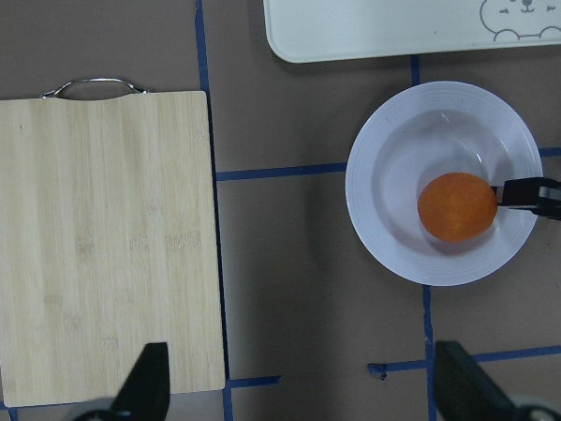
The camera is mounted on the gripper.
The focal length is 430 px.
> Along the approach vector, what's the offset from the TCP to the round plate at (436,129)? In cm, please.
About 34.6 cm
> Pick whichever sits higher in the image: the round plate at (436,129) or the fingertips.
The round plate at (436,129)
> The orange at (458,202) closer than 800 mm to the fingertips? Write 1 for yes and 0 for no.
1
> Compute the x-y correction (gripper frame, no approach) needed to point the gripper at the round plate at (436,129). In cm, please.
Right 18.1 cm, then up 9.6 cm
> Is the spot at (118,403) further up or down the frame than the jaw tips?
Down
